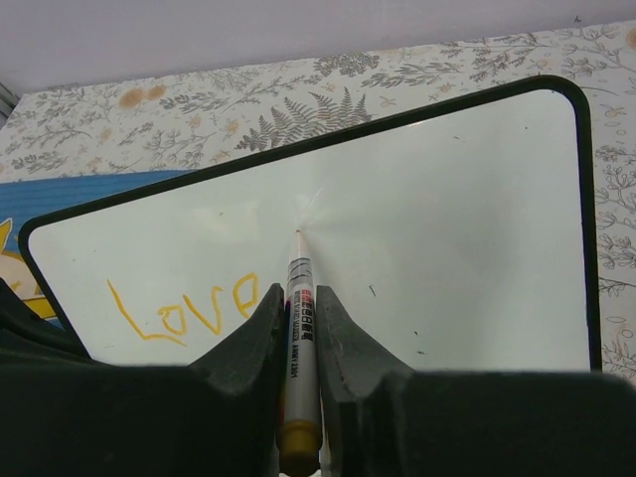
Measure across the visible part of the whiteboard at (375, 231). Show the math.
Physical size ≈ 30.3 cm
Opposite edges: (21, 248), (592, 222)
Size in pixels = √((592 - 21)² + (248 - 222)²) = 572 px
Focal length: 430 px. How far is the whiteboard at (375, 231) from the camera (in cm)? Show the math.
Distance from the camera = focal length · physical size / size in pixels = 430 · 30.3 / 572 = 22.8 cm
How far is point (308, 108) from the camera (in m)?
0.494
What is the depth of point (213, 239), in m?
0.229
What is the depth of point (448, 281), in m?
0.224
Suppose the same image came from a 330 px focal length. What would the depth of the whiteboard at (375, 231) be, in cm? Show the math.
Distance from the camera = focal length · physical size / size in pixels = 330 · 30.3 / 572 = 17.5 cm
